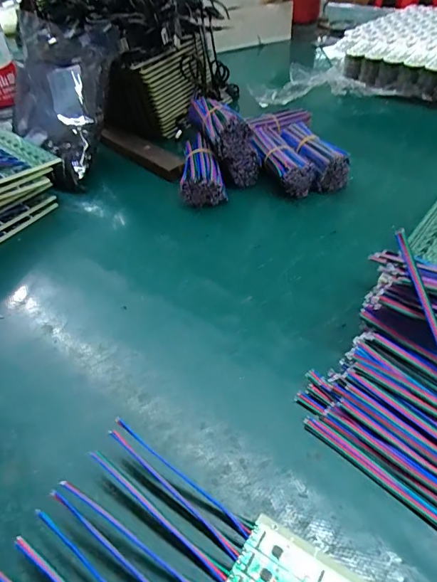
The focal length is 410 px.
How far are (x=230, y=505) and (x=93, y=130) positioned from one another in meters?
0.43

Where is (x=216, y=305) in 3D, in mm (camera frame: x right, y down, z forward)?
(-2, 12, 343)

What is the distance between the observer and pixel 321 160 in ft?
1.39

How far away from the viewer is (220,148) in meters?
0.44

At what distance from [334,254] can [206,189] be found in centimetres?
15.1

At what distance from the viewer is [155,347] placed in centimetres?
31.7

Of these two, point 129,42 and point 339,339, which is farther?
point 129,42

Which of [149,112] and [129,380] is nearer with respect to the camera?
[129,380]

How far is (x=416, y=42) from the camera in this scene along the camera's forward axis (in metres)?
0.60

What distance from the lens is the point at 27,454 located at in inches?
10.21

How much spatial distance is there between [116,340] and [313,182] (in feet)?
0.88

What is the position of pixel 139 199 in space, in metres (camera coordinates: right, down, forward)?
(-0.093, -0.107, 0.480)

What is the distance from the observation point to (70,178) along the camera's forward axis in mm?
469

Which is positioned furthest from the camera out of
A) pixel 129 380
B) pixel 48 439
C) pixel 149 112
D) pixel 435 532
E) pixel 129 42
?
pixel 149 112

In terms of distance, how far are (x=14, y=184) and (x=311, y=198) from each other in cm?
30.9

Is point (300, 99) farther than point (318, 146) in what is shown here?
Yes

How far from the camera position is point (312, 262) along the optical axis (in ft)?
1.22

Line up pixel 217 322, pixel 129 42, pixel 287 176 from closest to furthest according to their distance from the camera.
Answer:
1. pixel 217 322
2. pixel 287 176
3. pixel 129 42

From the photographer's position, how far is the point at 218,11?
23.96 inches

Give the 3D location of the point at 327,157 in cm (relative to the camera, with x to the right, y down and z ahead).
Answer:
(11.3, -13.7, 42.1)

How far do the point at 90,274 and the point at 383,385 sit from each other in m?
0.26

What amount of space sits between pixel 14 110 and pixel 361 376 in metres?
0.56

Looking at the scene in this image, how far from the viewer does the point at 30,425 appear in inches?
10.83
